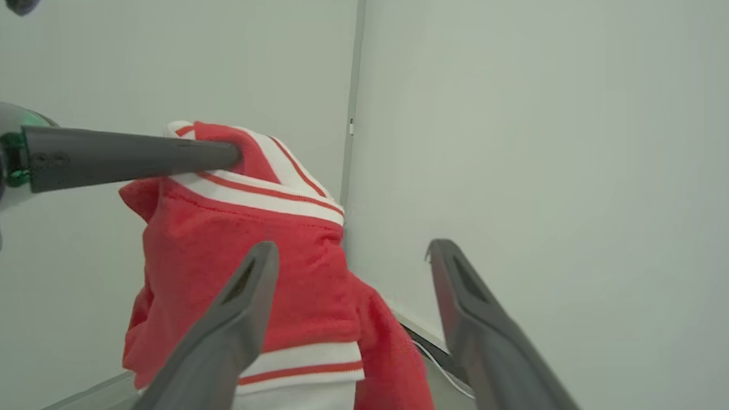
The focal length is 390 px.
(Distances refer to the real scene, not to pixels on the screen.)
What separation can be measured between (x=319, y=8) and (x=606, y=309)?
2.137 ft

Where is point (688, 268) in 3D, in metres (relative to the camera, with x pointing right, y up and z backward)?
(0.399, -0.078, -0.489)

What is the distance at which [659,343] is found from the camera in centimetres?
51.7

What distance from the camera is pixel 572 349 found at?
59.2 centimetres

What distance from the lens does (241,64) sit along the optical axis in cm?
60.3

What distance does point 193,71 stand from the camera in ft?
1.816

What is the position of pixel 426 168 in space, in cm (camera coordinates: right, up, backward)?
(11.3, 6.6, -72.0)

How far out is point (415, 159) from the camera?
734 mm

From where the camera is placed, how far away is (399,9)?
710 mm

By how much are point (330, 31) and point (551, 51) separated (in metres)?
0.369

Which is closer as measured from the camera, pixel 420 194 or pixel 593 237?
pixel 593 237

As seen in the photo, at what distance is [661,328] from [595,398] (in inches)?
5.85

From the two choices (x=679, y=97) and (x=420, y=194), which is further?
(x=420, y=194)

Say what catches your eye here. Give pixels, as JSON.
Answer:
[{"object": "garment", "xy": [284, 286]}]

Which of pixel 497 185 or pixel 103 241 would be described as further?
pixel 497 185

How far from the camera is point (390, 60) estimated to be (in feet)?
2.423

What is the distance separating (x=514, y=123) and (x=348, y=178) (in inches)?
14.38

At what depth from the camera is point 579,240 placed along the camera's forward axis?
567 mm
